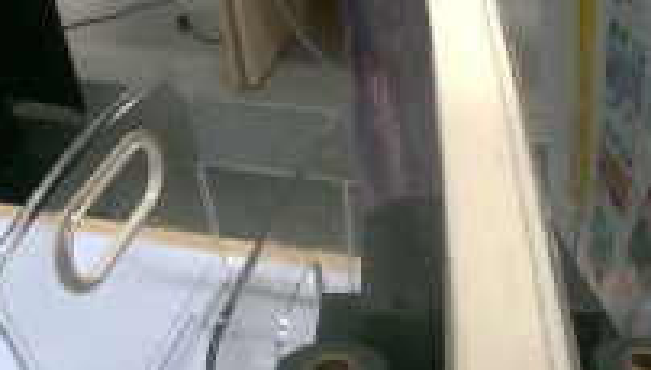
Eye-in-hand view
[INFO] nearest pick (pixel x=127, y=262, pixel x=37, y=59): pixel x=127, y=262
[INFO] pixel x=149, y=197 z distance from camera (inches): 13
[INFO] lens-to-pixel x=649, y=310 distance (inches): 8
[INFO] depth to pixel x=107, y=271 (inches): 12
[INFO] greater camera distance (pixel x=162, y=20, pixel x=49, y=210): pixel x=162, y=20
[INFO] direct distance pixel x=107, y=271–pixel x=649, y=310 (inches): 8
